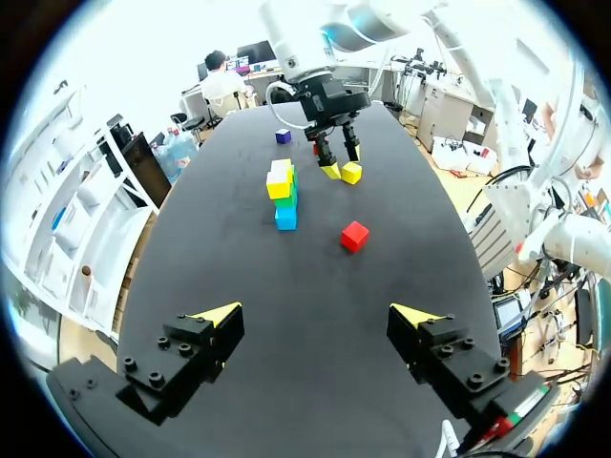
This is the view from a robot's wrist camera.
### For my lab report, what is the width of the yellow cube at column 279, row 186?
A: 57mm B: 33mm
B: 33mm

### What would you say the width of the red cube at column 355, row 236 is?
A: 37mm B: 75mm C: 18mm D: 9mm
A: 37mm

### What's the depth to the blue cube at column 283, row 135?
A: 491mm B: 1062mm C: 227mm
A: 491mm

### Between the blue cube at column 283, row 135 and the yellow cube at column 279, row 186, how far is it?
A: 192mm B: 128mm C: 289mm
C: 289mm

